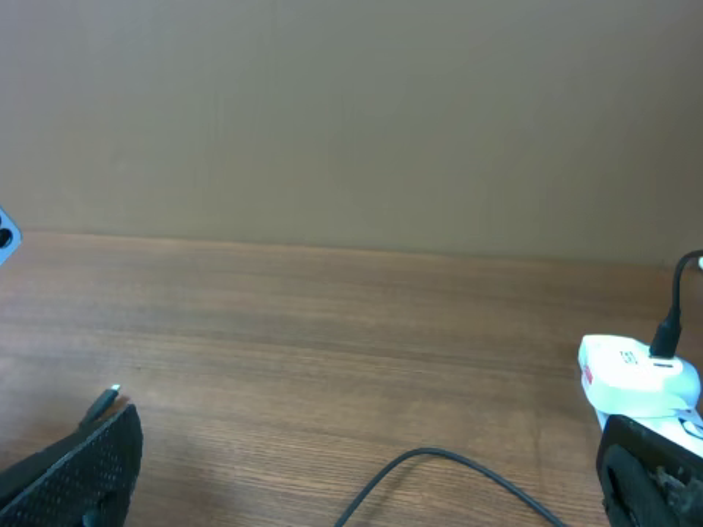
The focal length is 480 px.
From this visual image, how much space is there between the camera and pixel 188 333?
18.44 inches

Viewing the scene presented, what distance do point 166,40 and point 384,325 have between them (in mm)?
430

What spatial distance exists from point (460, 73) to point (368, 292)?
0.267 m

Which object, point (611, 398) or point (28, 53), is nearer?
point (611, 398)

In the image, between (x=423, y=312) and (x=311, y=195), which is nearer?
(x=423, y=312)

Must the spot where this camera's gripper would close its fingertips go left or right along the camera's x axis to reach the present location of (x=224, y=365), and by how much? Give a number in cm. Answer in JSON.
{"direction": "left", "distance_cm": 11.5}

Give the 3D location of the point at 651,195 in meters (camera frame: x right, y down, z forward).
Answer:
(0.354, -0.080, 0.543)

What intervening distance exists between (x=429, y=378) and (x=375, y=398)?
52 millimetres

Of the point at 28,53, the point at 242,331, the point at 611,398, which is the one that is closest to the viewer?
the point at 611,398

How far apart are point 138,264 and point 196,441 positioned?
0.343 meters

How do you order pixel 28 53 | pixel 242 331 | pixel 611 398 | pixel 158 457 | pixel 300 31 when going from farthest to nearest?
1. pixel 28 53
2. pixel 300 31
3. pixel 242 331
4. pixel 158 457
5. pixel 611 398

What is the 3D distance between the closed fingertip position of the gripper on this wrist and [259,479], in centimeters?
24.9

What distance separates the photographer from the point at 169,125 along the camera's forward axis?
62.2 centimetres

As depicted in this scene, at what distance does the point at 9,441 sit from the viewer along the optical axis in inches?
13.70

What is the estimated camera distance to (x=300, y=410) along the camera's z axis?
0.368 m

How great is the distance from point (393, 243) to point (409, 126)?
0.505ft

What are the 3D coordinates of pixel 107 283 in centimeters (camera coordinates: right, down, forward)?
(-28.8, 2.3, 57.1)

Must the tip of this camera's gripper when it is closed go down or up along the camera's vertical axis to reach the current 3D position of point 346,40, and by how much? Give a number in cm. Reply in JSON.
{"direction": "up", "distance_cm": 28.8}

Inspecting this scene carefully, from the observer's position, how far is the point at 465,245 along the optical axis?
2.015 feet

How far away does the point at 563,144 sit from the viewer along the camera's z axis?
53.8cm

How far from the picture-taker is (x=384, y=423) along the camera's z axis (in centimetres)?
35.2

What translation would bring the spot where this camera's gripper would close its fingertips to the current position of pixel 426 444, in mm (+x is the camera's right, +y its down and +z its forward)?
(50, 93, 238)

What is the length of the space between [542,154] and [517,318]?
8.06 inches

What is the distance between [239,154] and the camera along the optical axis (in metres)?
0.620

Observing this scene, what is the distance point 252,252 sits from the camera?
0.642m

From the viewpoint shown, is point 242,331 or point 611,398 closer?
point 611,398

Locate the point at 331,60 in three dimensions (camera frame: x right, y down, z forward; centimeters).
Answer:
(-2.2, -23.5, 54.9)
